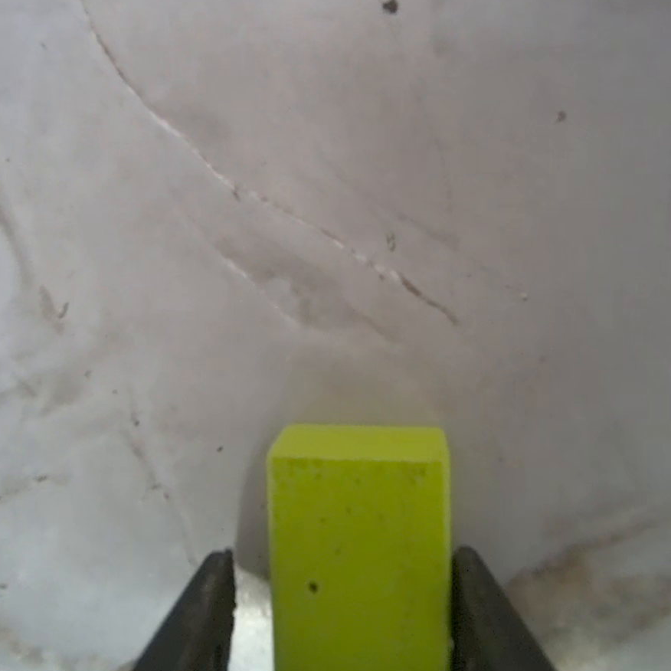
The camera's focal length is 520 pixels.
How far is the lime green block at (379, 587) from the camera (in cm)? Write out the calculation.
Actual span: about 2.8 cm
Endpoints: (271, 589), (448, 586)
Span in the image = sqrt((448 - 271)^2 + (589 - 586)^2) = 177 px
Depth = focal length * actual span / span in the image = 520 * 2.8 / 177 = 8.2 cm
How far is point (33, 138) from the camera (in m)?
0.102
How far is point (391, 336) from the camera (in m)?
0.095
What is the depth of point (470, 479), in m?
0.095
